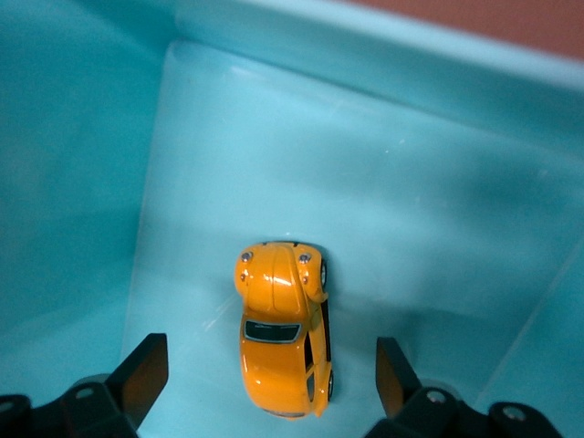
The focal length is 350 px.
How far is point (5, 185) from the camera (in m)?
0.13
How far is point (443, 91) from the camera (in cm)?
12.1
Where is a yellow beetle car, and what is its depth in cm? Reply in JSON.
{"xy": [281, 338], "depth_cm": 17.4}
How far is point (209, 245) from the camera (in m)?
0.21
